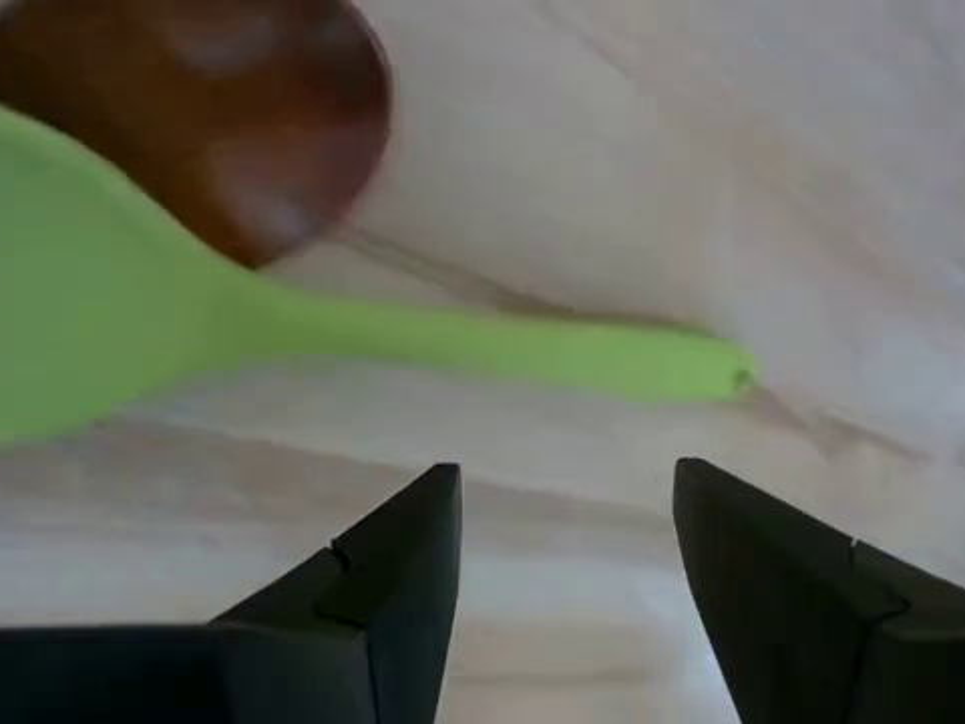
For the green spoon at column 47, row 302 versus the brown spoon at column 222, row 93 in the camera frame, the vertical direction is down.
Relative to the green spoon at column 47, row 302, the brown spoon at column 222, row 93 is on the right in the image.
